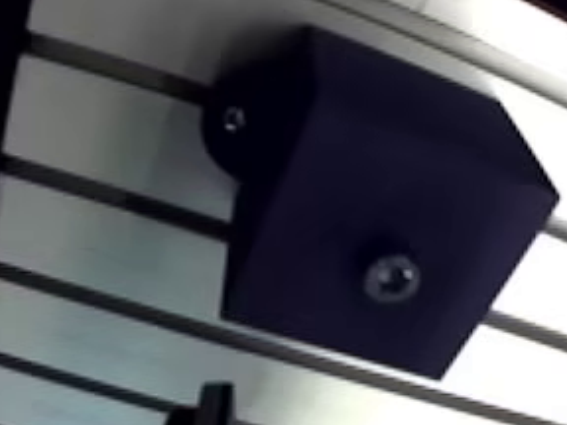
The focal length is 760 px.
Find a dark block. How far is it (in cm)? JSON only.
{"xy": [394, 193], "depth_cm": 19.7}
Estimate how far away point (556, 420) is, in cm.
35.2
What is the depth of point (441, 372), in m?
0.24
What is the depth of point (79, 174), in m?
0.27
